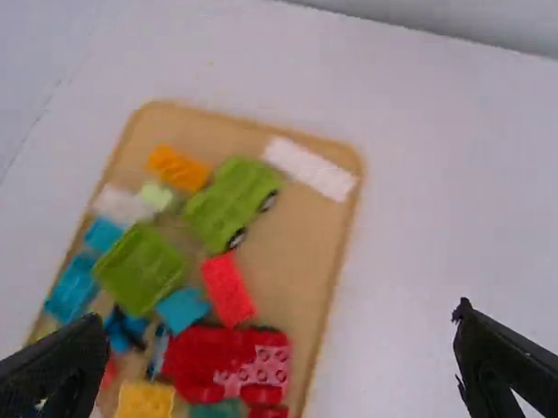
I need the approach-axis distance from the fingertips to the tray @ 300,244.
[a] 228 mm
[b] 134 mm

a

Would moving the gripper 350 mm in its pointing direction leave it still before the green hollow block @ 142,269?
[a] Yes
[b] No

b

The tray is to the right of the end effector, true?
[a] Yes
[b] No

a

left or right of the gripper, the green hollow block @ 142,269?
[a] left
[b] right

a

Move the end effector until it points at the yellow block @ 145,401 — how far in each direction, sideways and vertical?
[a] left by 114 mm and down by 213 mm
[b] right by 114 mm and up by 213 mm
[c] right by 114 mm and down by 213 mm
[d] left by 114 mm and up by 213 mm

a

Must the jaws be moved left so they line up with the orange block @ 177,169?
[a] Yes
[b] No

a

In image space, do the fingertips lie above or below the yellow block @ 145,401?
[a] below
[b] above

b

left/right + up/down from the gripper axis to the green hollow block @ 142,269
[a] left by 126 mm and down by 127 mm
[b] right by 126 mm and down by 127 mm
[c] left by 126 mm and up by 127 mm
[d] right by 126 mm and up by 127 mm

a

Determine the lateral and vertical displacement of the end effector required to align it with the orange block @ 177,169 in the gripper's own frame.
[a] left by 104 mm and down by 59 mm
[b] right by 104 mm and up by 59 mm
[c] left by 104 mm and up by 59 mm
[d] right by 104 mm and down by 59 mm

a

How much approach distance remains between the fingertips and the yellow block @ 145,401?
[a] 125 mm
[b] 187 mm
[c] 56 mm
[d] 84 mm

a

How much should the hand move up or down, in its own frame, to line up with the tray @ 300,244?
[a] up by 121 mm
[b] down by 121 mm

b

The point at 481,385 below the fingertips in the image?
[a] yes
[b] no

a

